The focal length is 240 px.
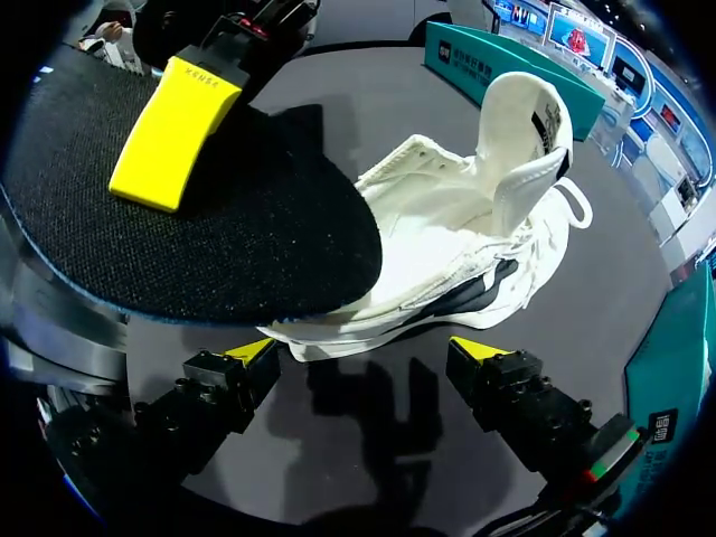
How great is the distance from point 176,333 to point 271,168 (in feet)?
0.744

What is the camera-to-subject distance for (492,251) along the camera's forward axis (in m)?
0.095

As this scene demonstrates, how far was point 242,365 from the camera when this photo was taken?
2.85 inches

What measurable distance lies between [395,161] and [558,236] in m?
0.159

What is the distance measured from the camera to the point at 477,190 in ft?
0.455

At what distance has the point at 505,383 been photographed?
0.060 m

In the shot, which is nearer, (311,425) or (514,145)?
(514,145)

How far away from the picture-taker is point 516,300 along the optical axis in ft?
0.508

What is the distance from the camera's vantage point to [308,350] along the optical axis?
0.547 feet

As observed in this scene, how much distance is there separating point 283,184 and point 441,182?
9.8 cm

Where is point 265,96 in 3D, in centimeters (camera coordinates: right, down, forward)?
(-22.0, -36.4, 41.4)

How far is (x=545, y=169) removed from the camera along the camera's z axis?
56 mm

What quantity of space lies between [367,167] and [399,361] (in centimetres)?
21.6

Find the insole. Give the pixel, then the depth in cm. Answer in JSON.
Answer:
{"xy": [246, 242], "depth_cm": 5.8}

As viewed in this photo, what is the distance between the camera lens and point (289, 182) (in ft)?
0.264

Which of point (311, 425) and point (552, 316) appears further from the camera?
point (552, 316)

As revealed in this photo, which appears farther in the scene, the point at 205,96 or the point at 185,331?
the point at 185,331

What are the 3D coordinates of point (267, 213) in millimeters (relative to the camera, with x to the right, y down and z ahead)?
(-29, -14, 67)
